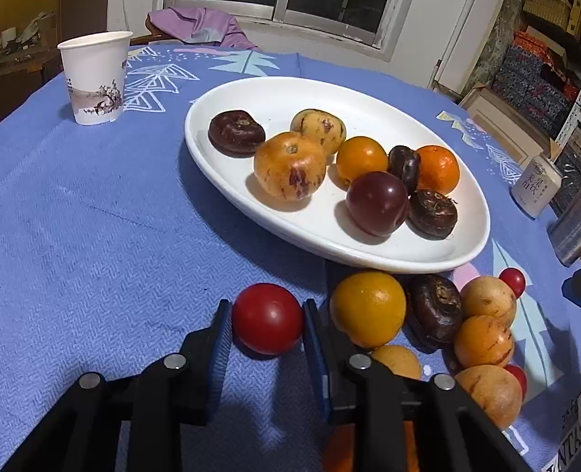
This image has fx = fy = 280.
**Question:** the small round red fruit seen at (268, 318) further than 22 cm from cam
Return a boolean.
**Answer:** False

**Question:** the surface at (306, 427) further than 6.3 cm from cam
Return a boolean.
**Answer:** True

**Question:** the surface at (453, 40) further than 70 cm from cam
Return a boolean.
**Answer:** True

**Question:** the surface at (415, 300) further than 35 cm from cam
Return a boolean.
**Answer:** False

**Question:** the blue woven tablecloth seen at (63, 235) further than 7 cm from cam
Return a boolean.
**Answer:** True

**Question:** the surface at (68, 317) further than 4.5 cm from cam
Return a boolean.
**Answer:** True

